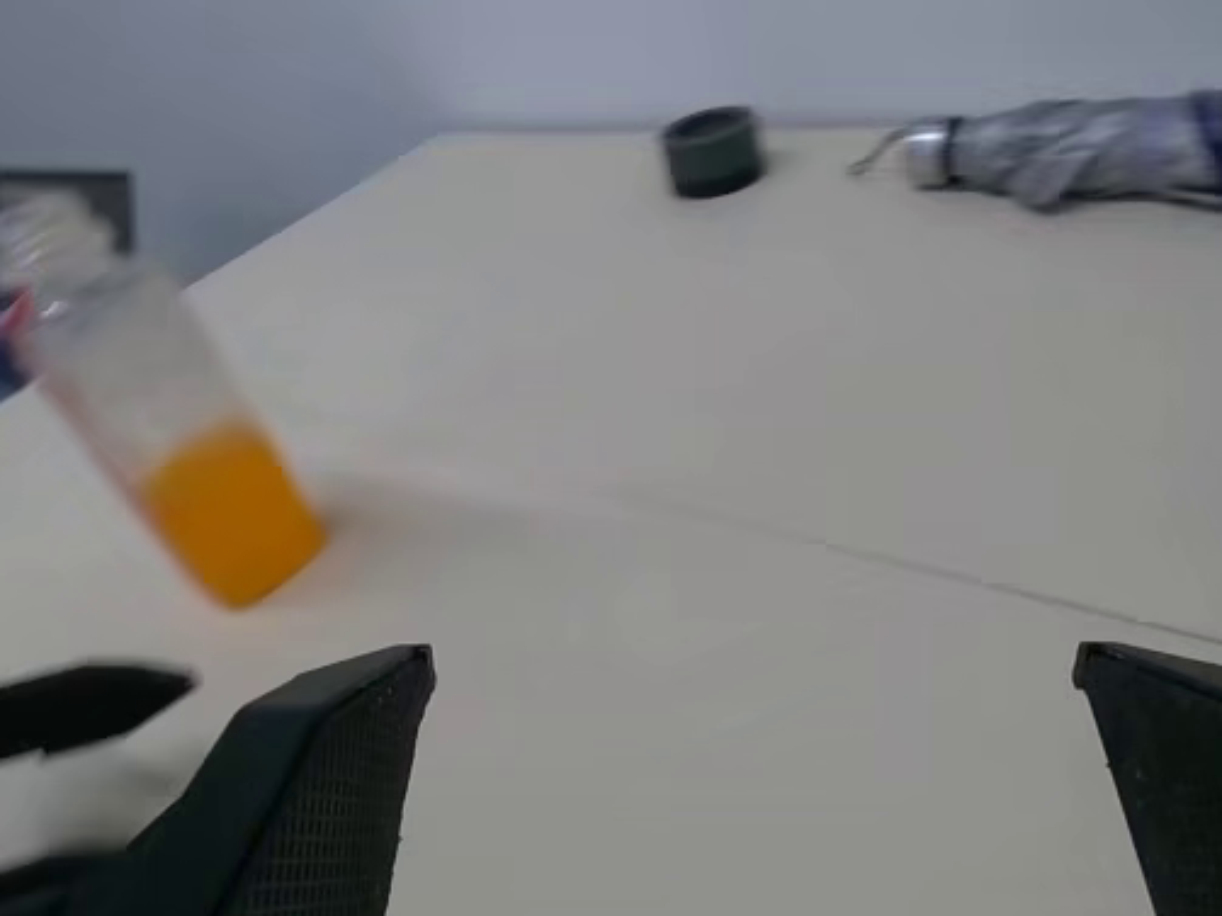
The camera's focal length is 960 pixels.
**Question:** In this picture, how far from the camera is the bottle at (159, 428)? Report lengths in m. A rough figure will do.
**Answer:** 0.36 metres

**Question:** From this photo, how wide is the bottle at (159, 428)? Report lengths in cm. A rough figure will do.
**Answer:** 6 centimetres

